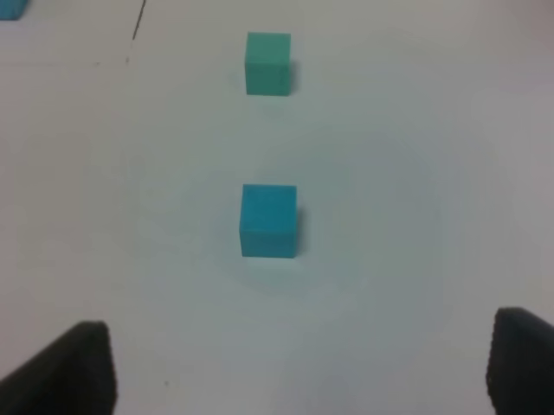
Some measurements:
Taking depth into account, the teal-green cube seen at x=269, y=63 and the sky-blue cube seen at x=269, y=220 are 17.1 centimeters apart.
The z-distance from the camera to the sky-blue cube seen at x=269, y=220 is 37.5 centimeters.
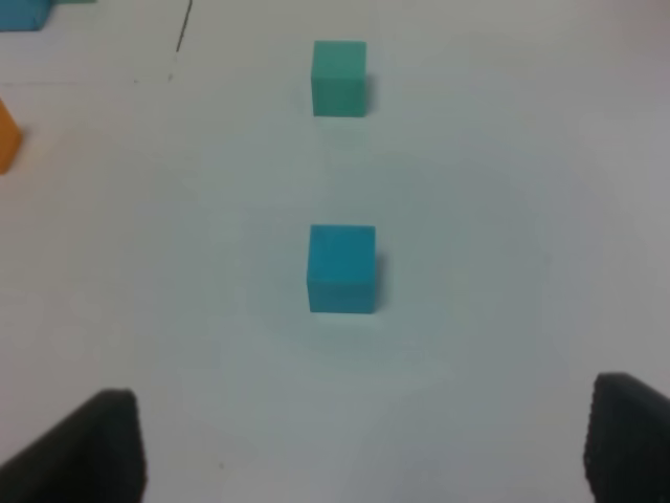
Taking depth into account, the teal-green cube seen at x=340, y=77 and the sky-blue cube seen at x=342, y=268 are 17.2 centimeters apart.
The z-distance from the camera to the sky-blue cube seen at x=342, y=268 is 37.5 centimeters.
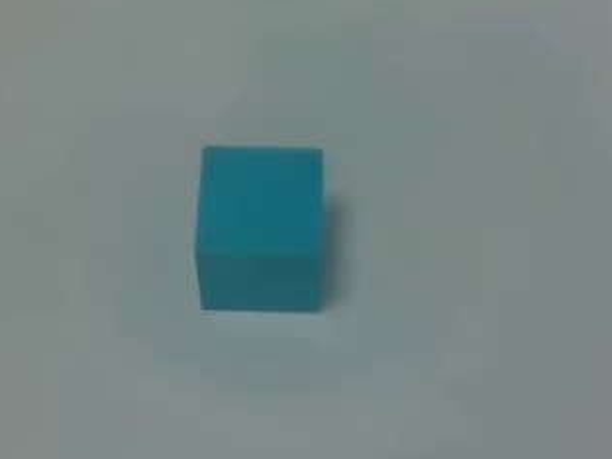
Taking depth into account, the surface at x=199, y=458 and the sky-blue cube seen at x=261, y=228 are 7.4 centimeters apart.
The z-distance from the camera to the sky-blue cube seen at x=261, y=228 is 37.5 centimeters.
